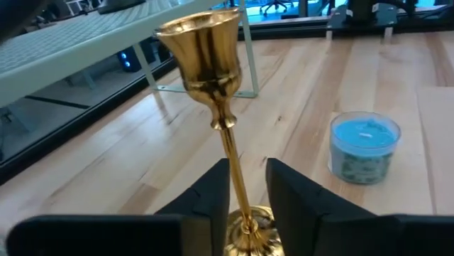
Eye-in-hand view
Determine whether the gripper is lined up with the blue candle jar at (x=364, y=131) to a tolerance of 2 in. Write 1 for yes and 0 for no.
0
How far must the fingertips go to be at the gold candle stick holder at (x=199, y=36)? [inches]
2.5 in.
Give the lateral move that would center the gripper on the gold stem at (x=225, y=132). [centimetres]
Left: 1.1 cm.
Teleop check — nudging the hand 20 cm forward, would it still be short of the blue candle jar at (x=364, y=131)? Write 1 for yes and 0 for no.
0
